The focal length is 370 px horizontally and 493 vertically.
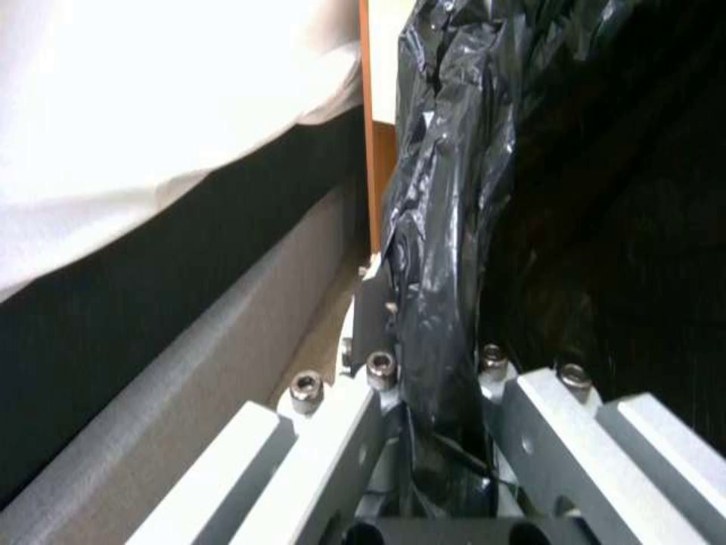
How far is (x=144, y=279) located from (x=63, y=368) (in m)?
0.083

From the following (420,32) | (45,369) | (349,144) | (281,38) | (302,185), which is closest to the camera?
(420,32)

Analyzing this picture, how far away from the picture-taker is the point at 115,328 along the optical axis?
1.101 feet

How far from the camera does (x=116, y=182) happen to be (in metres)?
0.292

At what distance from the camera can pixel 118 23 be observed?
0.938ft

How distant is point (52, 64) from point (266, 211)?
23.5cm

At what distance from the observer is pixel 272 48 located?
0.415 metres

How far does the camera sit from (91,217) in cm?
28.3

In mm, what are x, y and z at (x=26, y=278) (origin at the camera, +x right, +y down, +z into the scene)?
(-239, 2, 258)

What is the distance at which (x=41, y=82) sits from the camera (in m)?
0.248

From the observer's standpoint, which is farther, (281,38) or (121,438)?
(281,38)

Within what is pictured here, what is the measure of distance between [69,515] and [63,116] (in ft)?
0.834

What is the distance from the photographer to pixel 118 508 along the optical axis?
361 millimetres

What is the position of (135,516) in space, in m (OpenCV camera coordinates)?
(-0.240, 0.193, 0.385)

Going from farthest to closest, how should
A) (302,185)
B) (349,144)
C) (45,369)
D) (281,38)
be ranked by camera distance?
(349,144) > (302,185) > (281,38) > (45,369)

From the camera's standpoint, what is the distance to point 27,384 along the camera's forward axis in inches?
11.28

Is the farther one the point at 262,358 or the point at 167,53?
the point at 262,358

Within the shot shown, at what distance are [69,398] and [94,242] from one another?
0.114m

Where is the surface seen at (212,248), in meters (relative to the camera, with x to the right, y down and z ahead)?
(-0.164, -0.021, 0.404)

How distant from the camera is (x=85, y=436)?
1.126 feet

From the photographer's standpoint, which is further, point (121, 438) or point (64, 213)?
point (121, 438)

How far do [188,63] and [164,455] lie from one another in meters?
0.307

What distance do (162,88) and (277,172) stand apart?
153 millimetres
